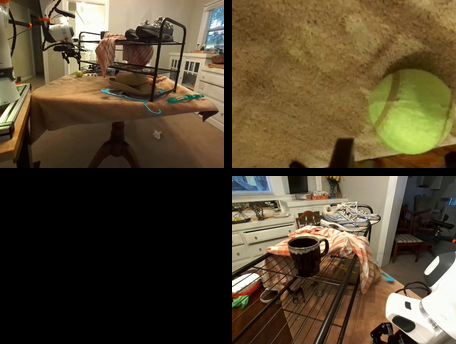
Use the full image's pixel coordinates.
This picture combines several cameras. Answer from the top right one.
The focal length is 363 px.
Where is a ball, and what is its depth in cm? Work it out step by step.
Pixel: (411, 112)
Opposite edges: (367, 111), (453, 111)
Size in the image = 453 − 367 = 86 px
Actual size ≈ 6.0 cm
Distance from the camera = focal length × actual size / size in the image = 363 × 6.0 / 86 = 25.3 cm
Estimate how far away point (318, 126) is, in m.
0.329
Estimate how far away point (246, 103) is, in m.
0.313
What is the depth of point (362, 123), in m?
0.324
